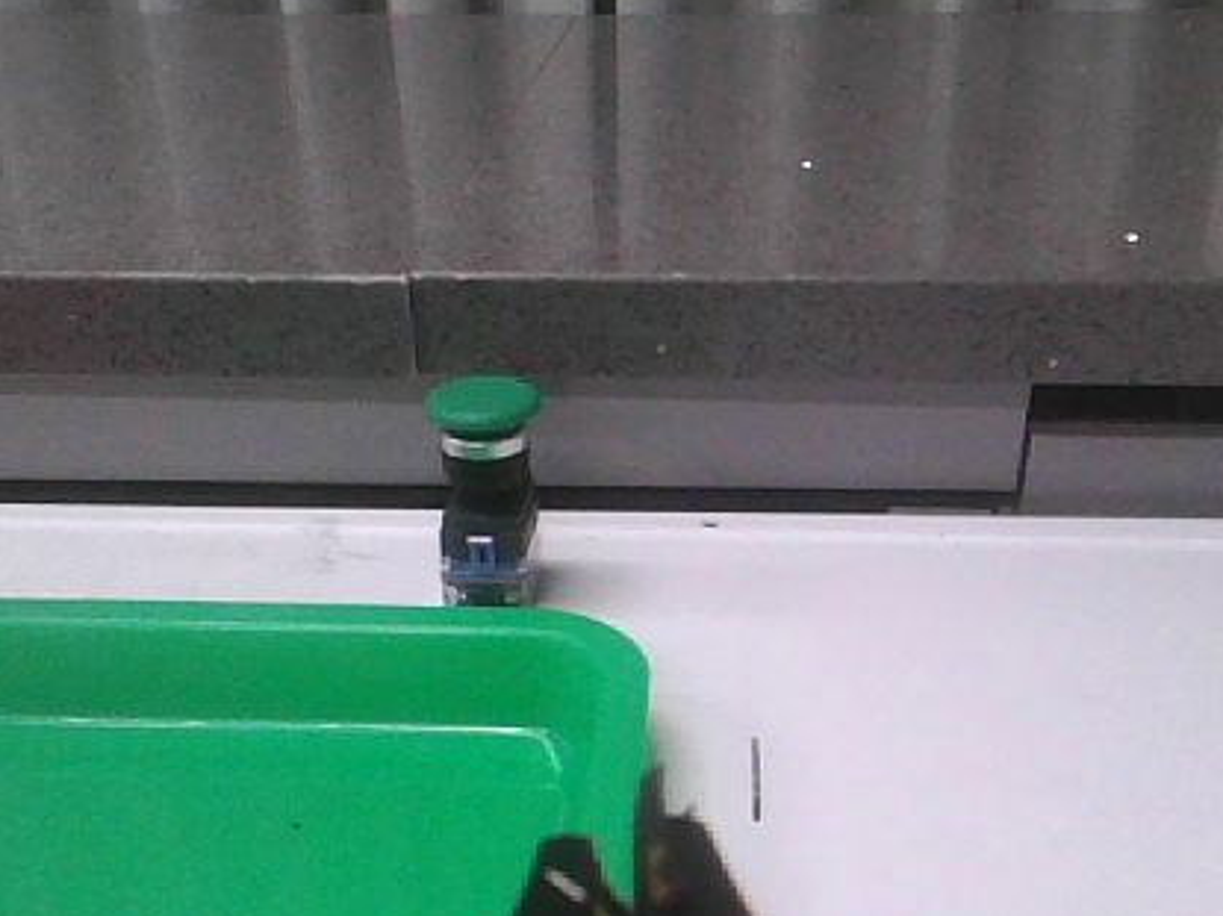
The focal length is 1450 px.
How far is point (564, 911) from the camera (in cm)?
9.7
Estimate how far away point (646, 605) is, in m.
0.496
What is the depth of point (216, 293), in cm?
51.5
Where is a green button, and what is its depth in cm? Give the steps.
Location: (481, 404)
Opposite edges: (428, 406), (540, 406)
Apparent size = 540 - 428 = 112 px
Physical size: about 3.6 cm
Depth = focal length * physical size / apparent size = 1450 * 3.6 / 112 = 46.6 cm
